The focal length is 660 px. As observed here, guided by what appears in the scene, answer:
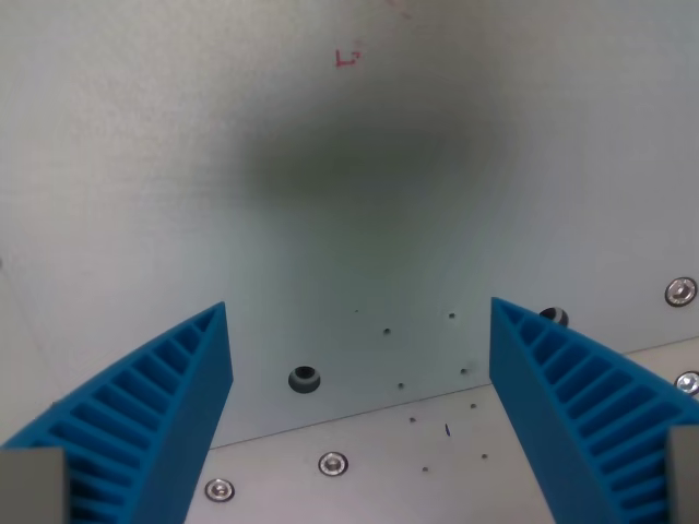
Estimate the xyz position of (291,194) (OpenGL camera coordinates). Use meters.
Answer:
(-0.033, 0.045, -0.362)

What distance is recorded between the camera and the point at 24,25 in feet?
1.042

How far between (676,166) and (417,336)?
17.3 centimetres

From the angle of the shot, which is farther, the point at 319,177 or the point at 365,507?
the point at 365,507

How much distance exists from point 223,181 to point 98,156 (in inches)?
2.52

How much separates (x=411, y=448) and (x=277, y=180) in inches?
8.00

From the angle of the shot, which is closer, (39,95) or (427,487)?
(39,95)

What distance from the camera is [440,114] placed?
1.141 feet

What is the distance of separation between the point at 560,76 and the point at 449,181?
77 millimetres

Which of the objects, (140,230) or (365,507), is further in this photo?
(365,507)

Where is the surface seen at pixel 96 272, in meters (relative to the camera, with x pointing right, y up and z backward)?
(-0.143, 0.003, -0.375)

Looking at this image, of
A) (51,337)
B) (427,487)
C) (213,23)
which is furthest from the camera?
(427,487)

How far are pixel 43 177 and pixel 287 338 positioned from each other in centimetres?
16.0

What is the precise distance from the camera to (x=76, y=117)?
0.337 m

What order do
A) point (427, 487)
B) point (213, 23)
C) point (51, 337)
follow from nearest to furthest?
point (213, 23)
point (51, 337)
point (427, 487)

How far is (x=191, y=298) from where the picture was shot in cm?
38.5

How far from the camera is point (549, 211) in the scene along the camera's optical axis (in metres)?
0.375

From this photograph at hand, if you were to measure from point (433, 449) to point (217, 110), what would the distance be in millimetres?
257

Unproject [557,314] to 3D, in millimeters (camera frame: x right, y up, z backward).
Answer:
(126, -23, -405)

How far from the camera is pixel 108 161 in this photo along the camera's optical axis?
34.8 cm

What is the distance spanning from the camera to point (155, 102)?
336mm

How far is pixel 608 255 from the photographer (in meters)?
0.389

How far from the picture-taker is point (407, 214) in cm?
37.1
